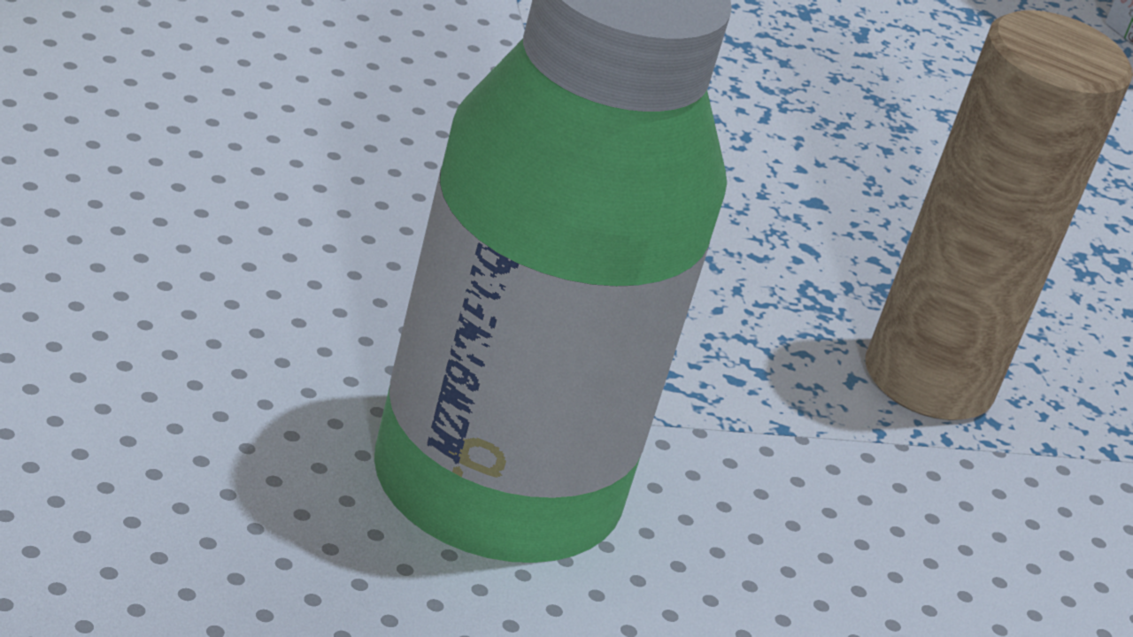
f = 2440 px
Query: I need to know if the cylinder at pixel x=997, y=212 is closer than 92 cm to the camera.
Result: Yes.
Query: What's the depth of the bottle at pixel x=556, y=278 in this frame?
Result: 37.7 cm.
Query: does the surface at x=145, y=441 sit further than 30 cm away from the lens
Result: Yes.
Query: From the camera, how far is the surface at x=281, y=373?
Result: 43.8 cm.
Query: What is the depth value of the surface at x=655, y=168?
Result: 37.3 cm.
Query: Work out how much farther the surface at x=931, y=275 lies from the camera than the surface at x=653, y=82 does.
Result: 9.1 cm.
